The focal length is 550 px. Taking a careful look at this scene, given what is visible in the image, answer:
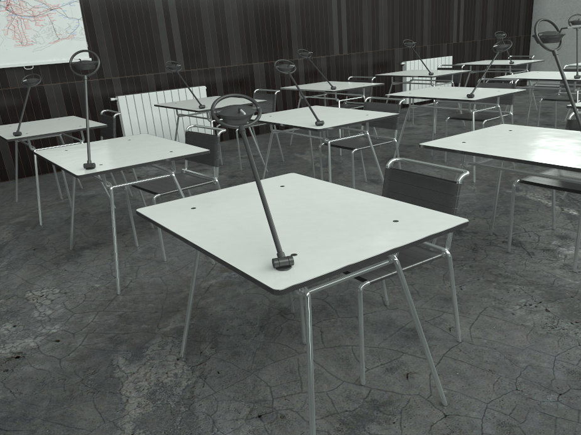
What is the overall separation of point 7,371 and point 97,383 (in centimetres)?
42

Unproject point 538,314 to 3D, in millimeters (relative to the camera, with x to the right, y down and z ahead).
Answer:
(1063, 416, 2387)

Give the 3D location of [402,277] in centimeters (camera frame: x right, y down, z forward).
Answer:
(34, 18, 170)

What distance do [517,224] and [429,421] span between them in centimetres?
198

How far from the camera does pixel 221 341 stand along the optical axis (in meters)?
2.34

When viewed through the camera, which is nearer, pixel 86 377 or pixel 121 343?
pixel 86 377

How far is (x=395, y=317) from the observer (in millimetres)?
2439

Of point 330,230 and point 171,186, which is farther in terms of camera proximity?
point 171,186

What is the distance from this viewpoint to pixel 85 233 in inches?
149

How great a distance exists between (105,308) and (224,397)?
997 millimetres

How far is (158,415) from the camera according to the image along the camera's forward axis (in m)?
1.92

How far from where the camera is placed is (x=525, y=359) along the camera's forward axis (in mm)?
2087

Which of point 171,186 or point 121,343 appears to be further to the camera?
point 171,186

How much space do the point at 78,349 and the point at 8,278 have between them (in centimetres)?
106

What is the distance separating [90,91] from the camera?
5735mm

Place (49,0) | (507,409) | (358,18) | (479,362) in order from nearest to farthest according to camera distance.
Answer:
(507,409), (479,362), (49,0), (358,18)

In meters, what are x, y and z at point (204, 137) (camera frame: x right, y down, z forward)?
(-0.52, -0.49, 3.36)

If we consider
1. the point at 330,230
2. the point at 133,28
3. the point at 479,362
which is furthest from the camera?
the point at 133,28

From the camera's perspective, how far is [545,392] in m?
1.90

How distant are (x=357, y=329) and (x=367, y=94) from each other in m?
4.20

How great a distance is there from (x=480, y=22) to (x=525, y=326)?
26.3 feet

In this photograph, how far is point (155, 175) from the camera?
5306 mm

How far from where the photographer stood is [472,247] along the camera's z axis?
3121mm
